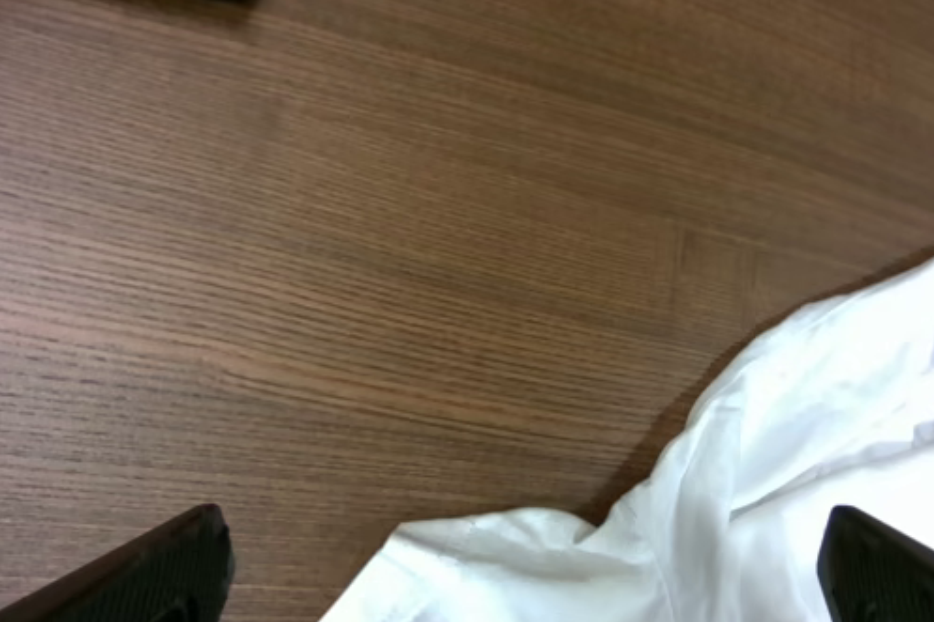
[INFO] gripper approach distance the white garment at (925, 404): 0.159m
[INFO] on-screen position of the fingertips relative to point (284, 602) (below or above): above
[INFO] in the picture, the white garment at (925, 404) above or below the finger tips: above
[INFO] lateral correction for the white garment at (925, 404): right
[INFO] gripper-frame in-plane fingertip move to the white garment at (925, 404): 0.179m to the right, 0.082m down
